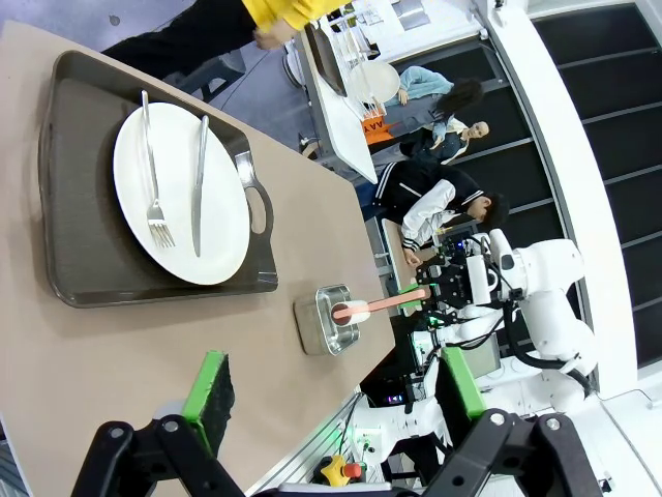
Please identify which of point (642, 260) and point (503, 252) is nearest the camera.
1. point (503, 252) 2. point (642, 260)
1
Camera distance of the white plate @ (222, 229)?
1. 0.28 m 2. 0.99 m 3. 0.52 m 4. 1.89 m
3
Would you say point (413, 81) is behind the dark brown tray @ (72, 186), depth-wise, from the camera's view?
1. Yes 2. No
1
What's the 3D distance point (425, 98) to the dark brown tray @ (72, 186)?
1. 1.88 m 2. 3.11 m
2
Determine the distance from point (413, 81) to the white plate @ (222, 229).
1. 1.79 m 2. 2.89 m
2
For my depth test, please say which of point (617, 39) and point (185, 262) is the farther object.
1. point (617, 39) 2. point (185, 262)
1
